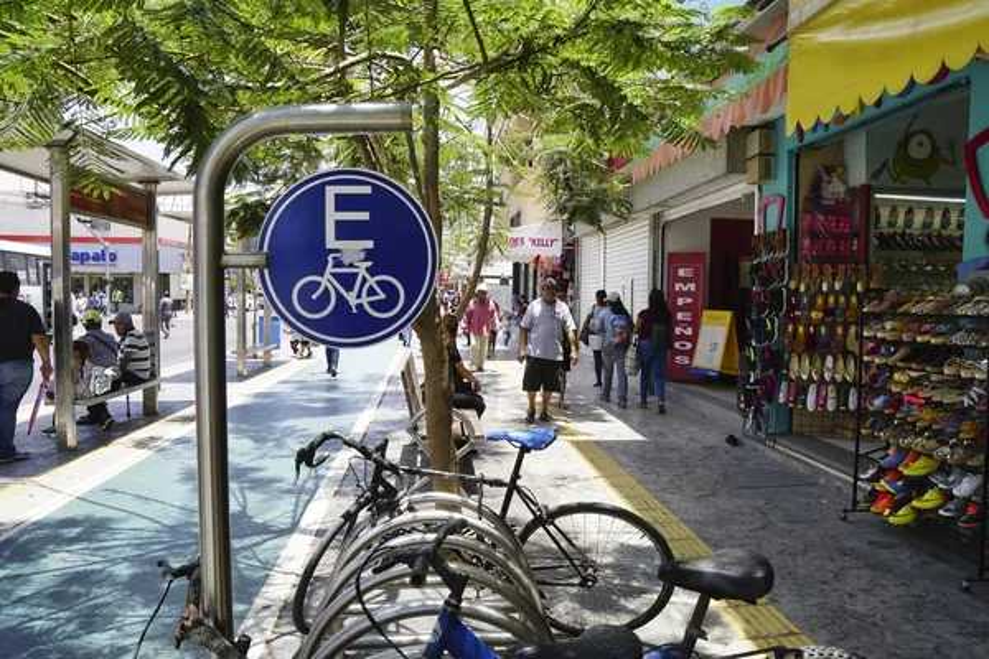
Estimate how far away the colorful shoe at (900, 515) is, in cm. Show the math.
Edges: (889, 523), (917, 509)
True size across the line of sight ≈ 21.4 cm
Size in the image = sqrt((917 - 889)^2 + (523 - 509)^2) = 31 px
Focal length ≈ 750 px
Distance = focal length * true size / size in the image = 750 * 21.4 / 31 = 517.7 cm
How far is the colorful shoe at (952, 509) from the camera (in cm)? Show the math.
Edges: (937, 510), (964, 510)
True size across the line of sight ≈ 17.6 cm
Size in the image = 964 - 937 = 27 px
Distance = focal length * true size / size in the image = 750 * 17.6 / 27 = 488.9 cm
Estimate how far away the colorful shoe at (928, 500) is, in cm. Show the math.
Edges: (916, 509), (945, 490)
True size across the line of sight ≈ 22.6 cm
Size in the image = sqrt((945 - 916)^2 + (509 - 490)^2) = 35 px
Distance = focal length * true size / size in the image = 750 * 22.6 / 35 = 484.3 cm
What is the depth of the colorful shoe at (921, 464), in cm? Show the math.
Edges: (902, 473), (937, 460)
True size across the line of sight ≈ 25.0 cm
Size in the image = sqrt((937 - 902)^2 + (473 - 460)^2) = 37 px
Distance = focal length * true size / size in the image = 750 * 25.0 / 37 = 506.8 cm
